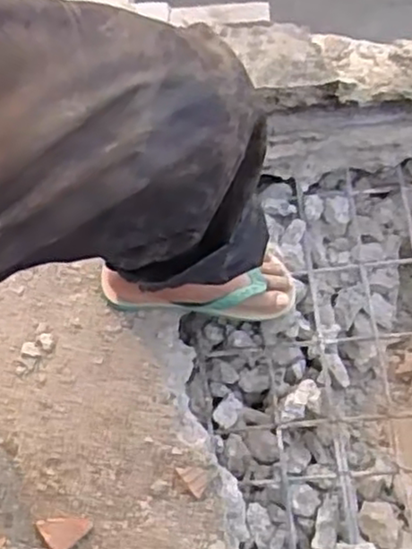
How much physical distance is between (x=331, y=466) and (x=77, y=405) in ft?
1.24

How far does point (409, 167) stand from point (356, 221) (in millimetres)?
119

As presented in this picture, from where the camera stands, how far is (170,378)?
93.9 cm

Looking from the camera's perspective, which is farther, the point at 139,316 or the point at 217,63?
the point at 139,316

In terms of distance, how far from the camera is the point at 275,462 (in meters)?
0.98

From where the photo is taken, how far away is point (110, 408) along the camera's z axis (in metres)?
0.92

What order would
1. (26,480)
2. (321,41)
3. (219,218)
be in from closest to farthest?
(219,218) < (26,480) < (321,41)

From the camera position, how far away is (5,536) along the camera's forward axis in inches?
33.43

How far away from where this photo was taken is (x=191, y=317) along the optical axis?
3.544 feet

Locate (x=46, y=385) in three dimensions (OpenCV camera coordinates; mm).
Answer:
(-215, 150, 933)

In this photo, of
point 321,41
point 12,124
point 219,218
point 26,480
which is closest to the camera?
point 12,124

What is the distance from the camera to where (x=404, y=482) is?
106.3 centimetres

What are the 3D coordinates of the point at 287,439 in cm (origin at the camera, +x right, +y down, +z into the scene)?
(11.8, 24.1, 100.7)

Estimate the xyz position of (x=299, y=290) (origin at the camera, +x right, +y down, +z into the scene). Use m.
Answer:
(0.139, 0.026, 1.055)

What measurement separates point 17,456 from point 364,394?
567 mm

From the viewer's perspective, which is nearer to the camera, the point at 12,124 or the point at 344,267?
the point at 12,124

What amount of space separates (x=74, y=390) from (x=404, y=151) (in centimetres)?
60.0

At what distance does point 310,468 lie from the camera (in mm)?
987

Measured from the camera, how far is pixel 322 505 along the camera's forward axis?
0.95 meters

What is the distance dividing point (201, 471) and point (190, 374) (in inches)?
6.23

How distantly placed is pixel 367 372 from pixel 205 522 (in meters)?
0.41

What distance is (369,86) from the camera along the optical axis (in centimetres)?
101.7

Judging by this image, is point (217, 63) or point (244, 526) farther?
point (244, 526)
